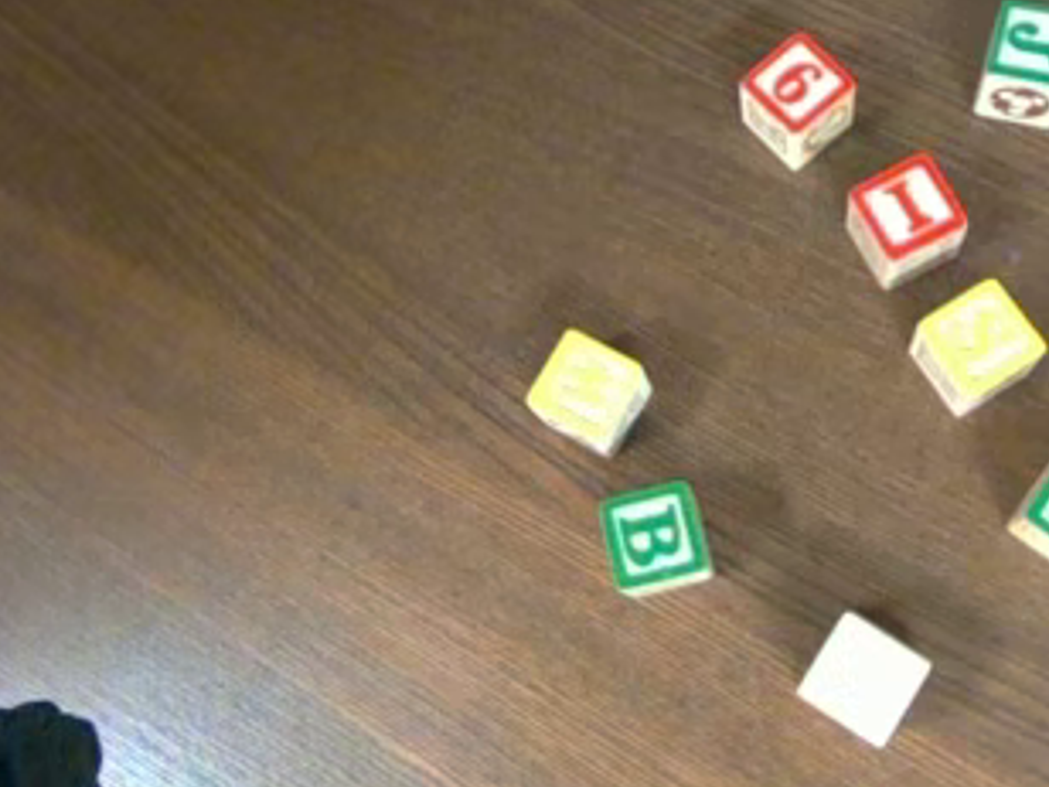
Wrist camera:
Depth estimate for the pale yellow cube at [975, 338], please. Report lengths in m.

0.358 m

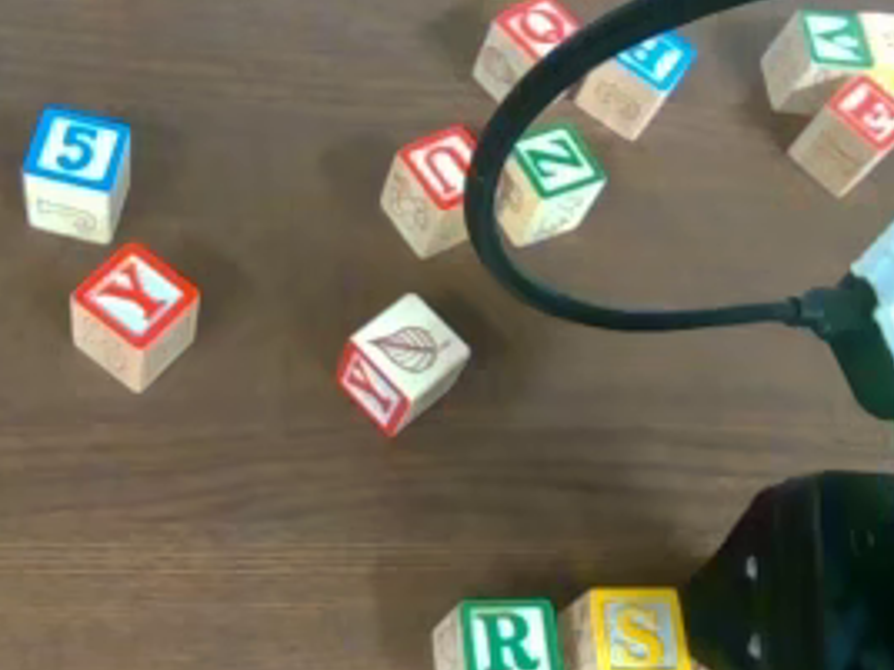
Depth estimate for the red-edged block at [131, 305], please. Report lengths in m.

0.345 m

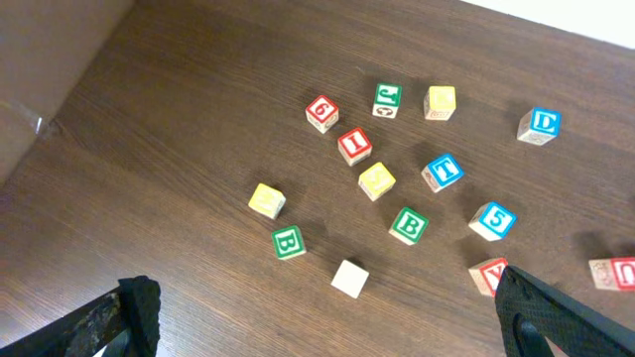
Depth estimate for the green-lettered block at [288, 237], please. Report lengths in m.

0.358 m

